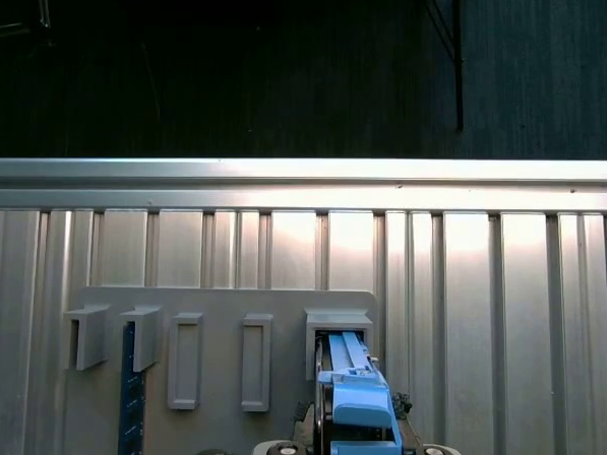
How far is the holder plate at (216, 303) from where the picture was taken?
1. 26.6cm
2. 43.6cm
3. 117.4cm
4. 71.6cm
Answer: 1. 26.6cm
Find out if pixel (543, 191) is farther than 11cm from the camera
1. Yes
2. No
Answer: 1. Yes
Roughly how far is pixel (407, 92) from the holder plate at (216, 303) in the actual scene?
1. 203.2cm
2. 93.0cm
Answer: 2. 93.0cm
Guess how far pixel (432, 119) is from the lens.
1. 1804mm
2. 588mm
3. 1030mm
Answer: 3. 1030mm
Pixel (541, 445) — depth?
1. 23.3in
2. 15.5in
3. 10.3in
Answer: 3. 10.3in
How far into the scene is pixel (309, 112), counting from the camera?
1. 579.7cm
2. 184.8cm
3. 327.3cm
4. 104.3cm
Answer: 4. 104.3cm
